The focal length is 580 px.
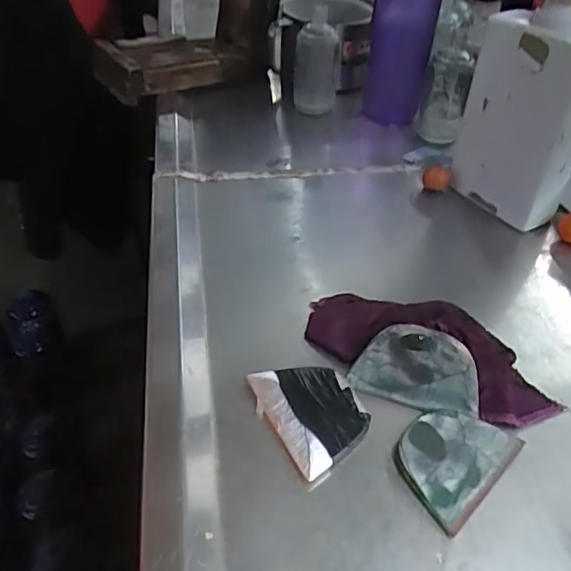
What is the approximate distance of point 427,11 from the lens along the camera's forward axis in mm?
662

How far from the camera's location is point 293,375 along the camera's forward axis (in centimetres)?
40.2

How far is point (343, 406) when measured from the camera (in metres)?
0.384

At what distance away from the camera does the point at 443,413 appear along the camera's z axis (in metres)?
0.379

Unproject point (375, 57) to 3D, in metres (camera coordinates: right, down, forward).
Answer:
(0.109, -0.276, 0.697)

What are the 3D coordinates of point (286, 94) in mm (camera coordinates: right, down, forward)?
(1, -257, 776)

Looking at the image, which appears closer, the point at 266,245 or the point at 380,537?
the point at 380,537

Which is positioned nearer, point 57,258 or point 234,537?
point 234,537

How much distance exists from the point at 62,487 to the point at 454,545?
68.7 cm

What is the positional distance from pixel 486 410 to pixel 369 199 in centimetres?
29.8

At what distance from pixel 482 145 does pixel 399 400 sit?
303 mm

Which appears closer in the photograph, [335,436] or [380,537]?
[380,537]

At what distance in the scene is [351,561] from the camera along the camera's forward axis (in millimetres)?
311

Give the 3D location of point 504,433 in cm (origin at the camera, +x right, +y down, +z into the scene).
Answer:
(14.2, 9.6, 37.4)

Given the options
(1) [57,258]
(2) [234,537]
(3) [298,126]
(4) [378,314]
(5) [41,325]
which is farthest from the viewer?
(1) [57,258]

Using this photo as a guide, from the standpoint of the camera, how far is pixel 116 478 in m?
0.886

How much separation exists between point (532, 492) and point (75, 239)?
111.5cm

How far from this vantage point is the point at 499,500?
0.343m

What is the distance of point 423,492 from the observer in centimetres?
33.7

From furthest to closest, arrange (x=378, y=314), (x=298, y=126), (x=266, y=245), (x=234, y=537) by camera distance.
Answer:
(x=298, y=126)
(x=266, y=245)
(x=378, y=314)
(x=234, y=537)

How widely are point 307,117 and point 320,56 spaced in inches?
3.06

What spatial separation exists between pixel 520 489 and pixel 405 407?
83 mm

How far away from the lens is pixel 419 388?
1.287 feet
